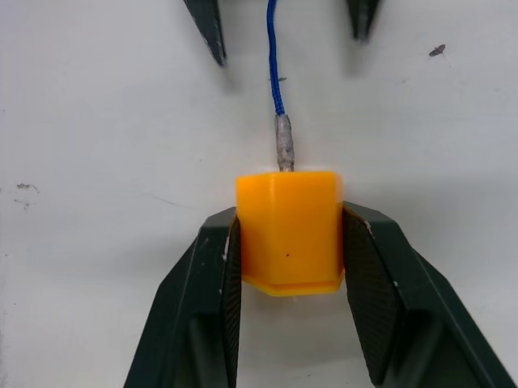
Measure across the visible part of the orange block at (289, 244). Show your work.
True size ≈ 3.2 cm
Opposite edges: (289, 172), (289, 296)
Size in the image = 296 − 172 = 124 px
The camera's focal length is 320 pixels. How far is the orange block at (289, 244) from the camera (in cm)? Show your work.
Distance from the camera = focal length × true size / size in the image = 320 × 3.2 / 124 = 8.3 cm
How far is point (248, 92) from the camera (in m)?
0.112
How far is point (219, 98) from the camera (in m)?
0.112
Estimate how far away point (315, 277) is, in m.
0.081
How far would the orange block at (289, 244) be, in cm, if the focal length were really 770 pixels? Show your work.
Distance from the camera = focal length × true size / size in the image = 770 × 3.2 / 124 = 19.9 cm
